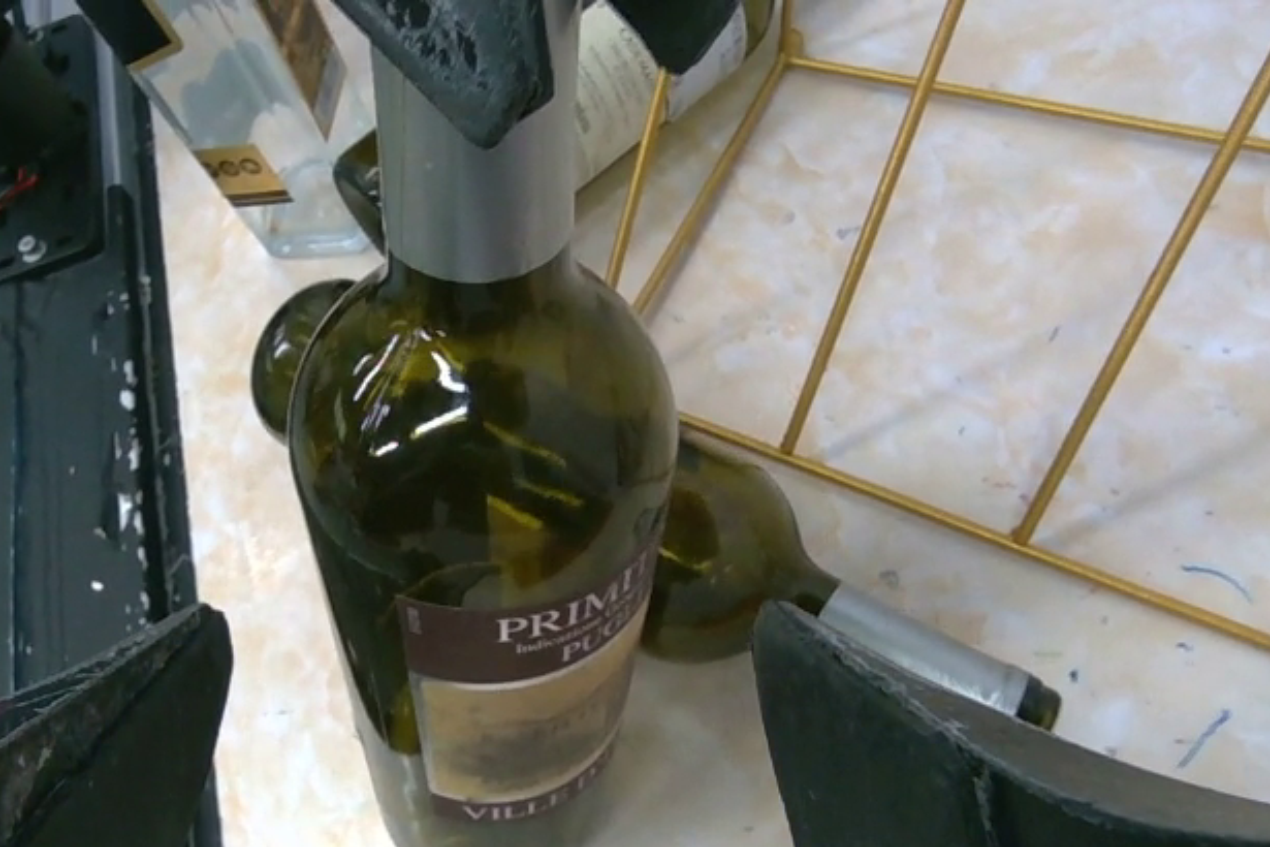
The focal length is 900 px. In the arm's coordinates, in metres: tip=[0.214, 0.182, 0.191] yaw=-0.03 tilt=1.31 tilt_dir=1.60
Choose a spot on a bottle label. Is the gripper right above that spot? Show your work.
Bottle label: pixel (523, 670)
Going straight down, the gripper lands at: (519, 662)
Gap right in the picture ≈ -0.001 m
Gap up in the picture ≈ 0.000 m
Picture right, in the arm's axes = (cos(yaw), sin(yaw)) = (cos(-0.03), sin(-0.03)) = (1.000, -0.030)
Picture up, in the arm's axes = (-sin(yaw), cos(yaw)) = (0.030, 1.000)
Move = gap right × picture right + gap up × picture up = -0.001 × (1.000, -0.030) + 0.000 × (0.030, 1.000) = (-0.001, 0.000) m
Goal = tip + move = (0.214, 0.182) + (-0.001, 0.000) = (0.213, 0.182) m
Distance to move = √((-0.001)² + 0.000²) = 0.001 m
Lined up (within 0.02 m)? 0.001 < 0.02, so yes
